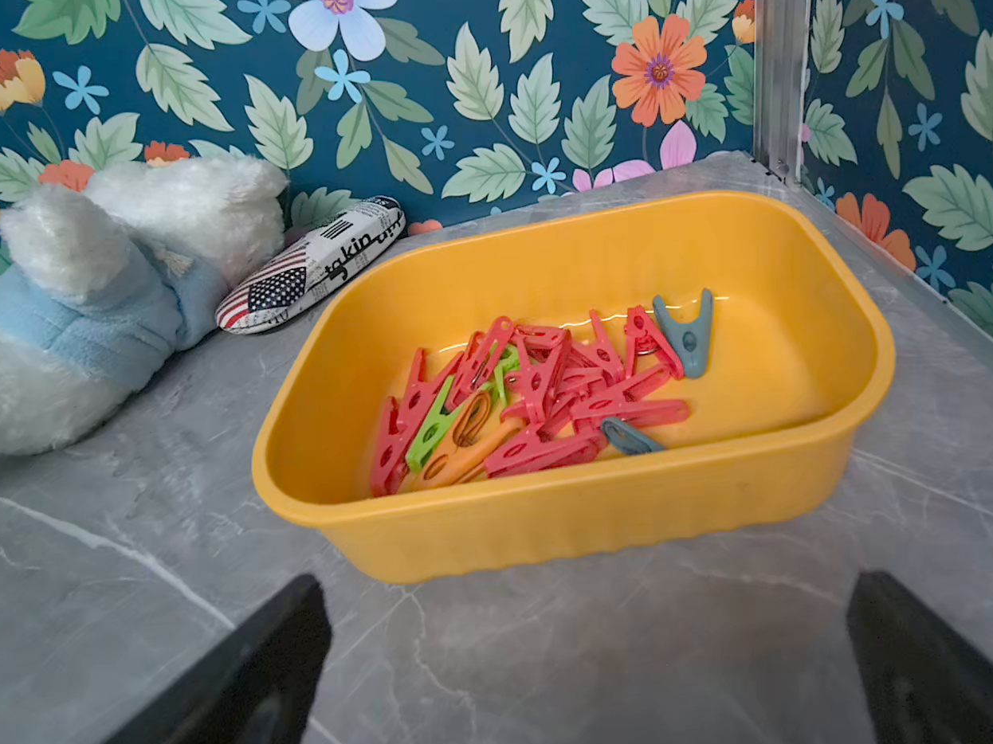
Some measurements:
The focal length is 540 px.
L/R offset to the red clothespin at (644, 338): right: 4.0 cm
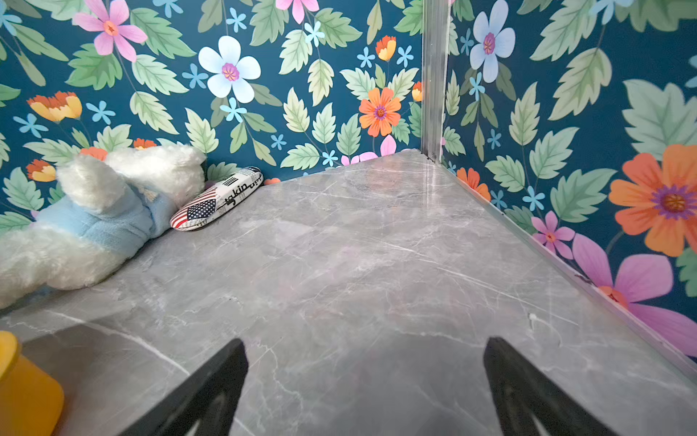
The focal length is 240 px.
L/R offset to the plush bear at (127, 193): left: 27.7 cm
